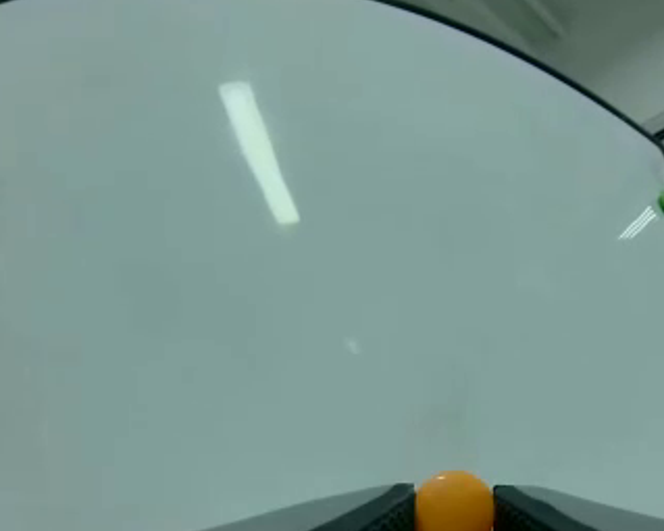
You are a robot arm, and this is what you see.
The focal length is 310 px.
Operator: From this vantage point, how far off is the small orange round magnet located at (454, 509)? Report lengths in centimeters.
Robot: 7.7 centimeters from the camera.
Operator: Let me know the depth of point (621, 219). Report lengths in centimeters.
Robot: About 17.7 centimeters.
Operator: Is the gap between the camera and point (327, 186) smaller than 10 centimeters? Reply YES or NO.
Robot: NO
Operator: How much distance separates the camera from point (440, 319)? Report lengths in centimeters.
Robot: Around 12.1 centimeters.
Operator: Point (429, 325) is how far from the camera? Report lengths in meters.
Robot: Close to 0.119 meters.
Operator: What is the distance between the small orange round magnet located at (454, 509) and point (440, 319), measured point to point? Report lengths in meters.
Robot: approx 0.073 meters
